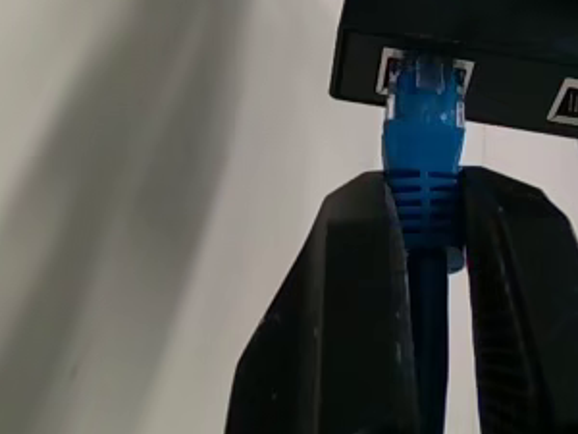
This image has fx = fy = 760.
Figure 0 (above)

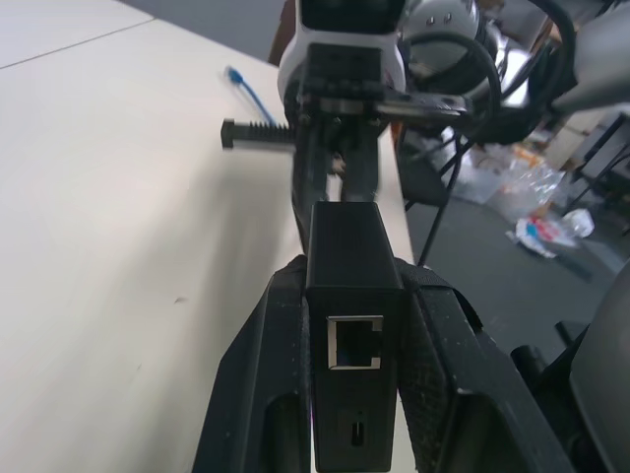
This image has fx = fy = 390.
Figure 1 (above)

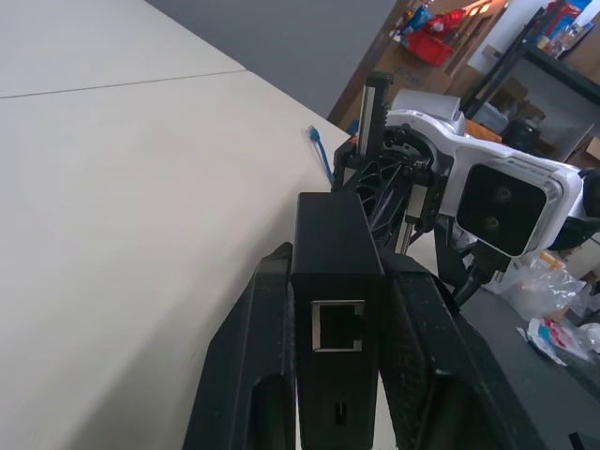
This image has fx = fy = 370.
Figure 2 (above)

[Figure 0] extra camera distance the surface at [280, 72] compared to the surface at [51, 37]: 9 cm
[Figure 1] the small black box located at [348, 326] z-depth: 7 cm
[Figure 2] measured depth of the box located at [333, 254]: 8 cm
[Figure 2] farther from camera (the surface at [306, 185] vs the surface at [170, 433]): The surface at [306, 185]
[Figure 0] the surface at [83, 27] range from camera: 17 cm
